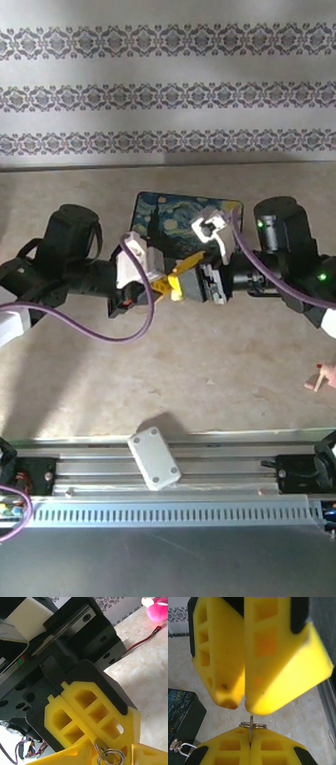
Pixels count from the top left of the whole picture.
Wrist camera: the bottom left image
1. Given the gripper's current pointing direction, how far ahead of the fingertips is the key at pixel (99, 748)?
10 millimeters
2. What lateral offset do the fingertips have to make up to be aligned with the key at pixel (99, 748)?
left: 6 millimeters
